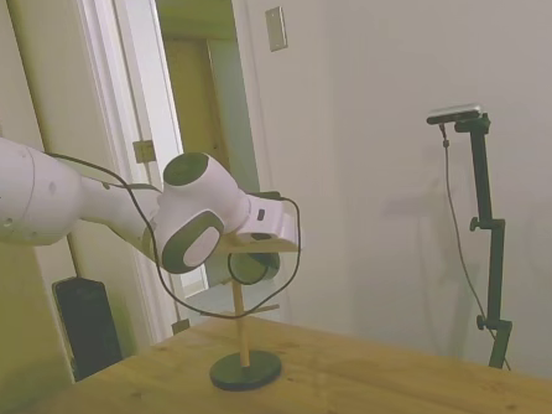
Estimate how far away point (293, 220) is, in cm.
83.1
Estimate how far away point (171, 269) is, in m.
0.714
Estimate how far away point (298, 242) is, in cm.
84.1
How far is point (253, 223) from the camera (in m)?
0.792
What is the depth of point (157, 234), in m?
0.698
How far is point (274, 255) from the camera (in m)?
0.938
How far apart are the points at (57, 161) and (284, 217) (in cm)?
37.5
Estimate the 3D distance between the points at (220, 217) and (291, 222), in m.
0.136
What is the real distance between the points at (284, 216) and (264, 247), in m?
0.080
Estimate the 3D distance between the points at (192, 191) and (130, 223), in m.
0.124
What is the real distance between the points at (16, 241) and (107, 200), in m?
0.198
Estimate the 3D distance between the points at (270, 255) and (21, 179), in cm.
49.4
